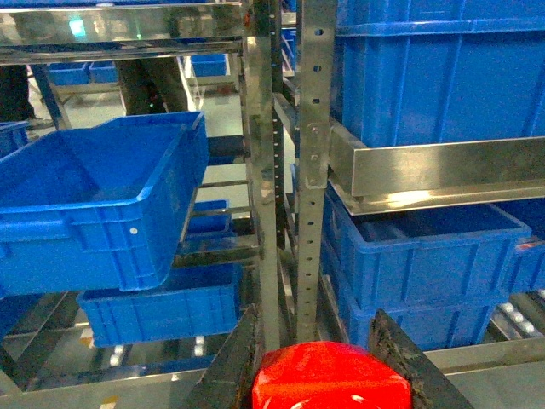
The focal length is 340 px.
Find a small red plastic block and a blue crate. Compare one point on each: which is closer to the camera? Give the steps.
Small red plastic block: pixel (312, 375), depth ≈ 7.2 cm
Blue crate: pixel (196, 302), depth ≈ 93.3 cm
Compare the depths: 7.2 < 93.3
Answer: small red plastic block
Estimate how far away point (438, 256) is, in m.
0.689
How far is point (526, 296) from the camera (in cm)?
102.8
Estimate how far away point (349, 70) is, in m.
0.532
